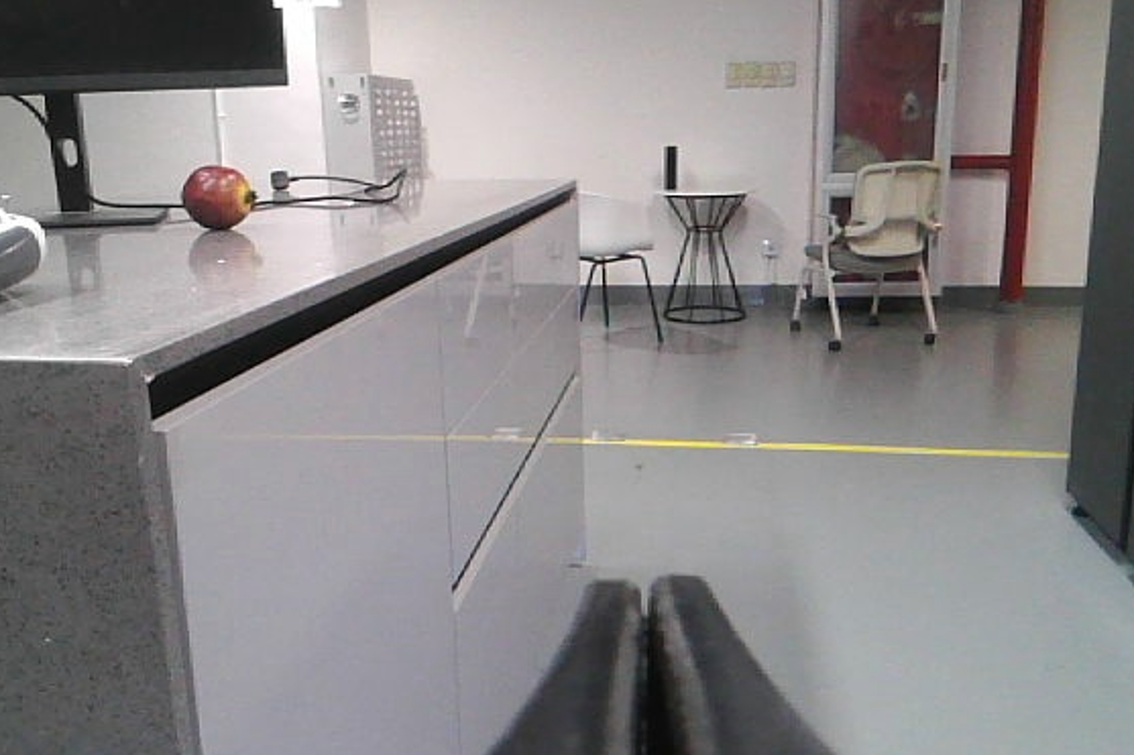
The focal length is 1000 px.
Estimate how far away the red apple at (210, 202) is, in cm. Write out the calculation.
True size ~ 7.7 cm
Edges: (193, 220), (239, 174)
Size in pixels = sqrt((239 - 193)**2 + (220 - 174)**2) = 65 px
Depth = focal length * true size / size in pixels = 1000 * 7.7 / 65 = 118.5 cm
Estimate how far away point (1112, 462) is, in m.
2.49
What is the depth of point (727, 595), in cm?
233.0
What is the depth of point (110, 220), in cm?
128.1
